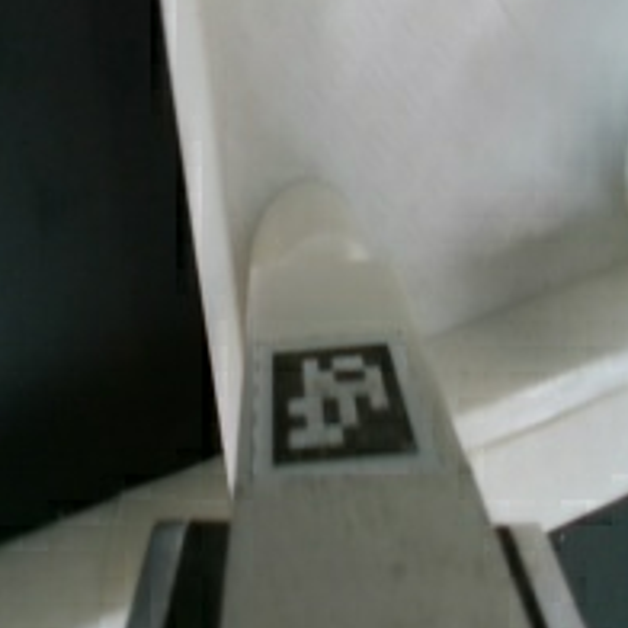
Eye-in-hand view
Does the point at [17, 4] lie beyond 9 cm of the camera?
yes
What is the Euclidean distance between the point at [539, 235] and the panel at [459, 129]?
approx. 3.4 cm
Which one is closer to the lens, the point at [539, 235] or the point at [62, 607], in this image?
the point at [62, 607]
